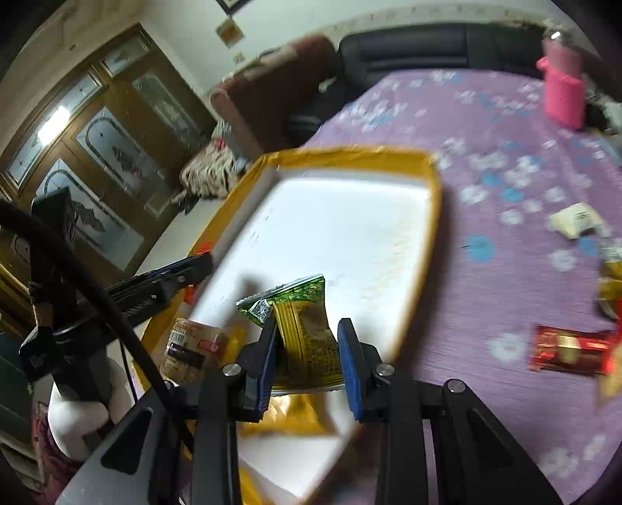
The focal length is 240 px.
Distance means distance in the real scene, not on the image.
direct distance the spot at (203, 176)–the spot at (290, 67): 45.7 in.
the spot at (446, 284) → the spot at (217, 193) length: 81.5 in.
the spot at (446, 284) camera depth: 6.2 in.
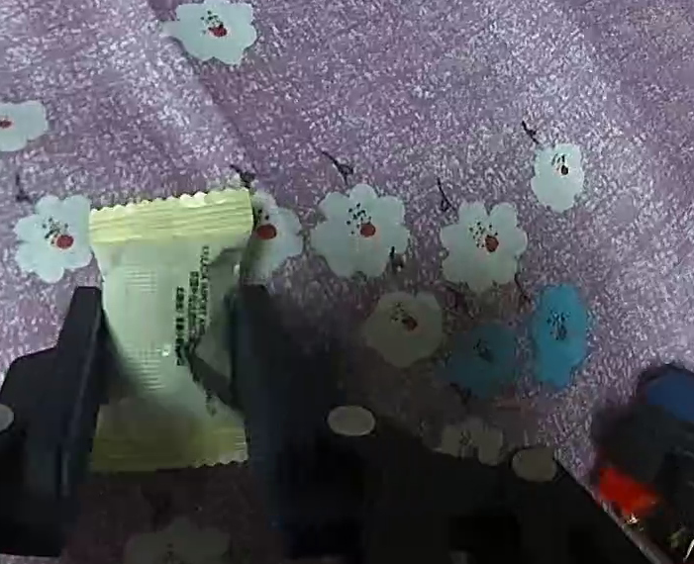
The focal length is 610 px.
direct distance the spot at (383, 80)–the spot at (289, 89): 1.1 in.
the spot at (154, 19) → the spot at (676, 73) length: 7.4 in.
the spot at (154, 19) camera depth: 5.3 in.
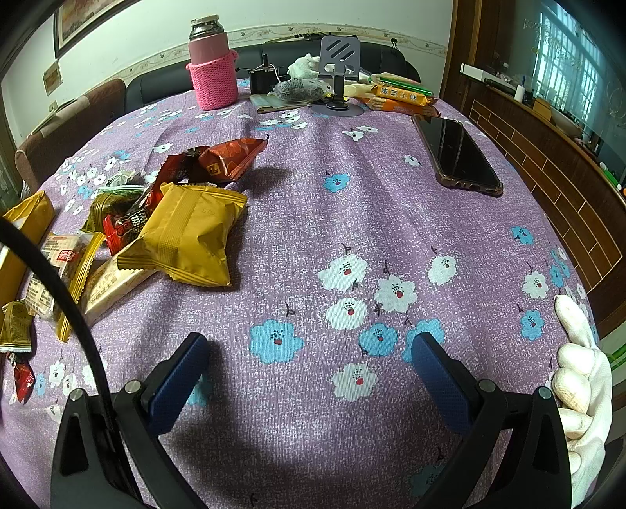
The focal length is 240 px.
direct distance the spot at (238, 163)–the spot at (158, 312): 4.5 in.
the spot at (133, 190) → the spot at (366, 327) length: 8.4 in.
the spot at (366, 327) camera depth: 4.5 in.
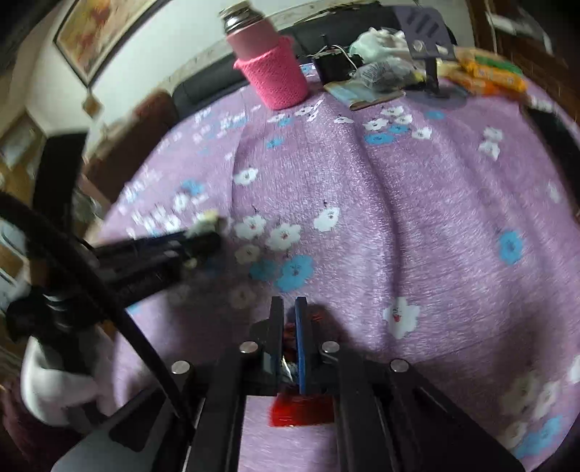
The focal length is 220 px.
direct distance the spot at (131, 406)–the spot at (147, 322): 6.5 in.
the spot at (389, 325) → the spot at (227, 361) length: 3.2 in.
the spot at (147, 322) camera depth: 7.0 in.
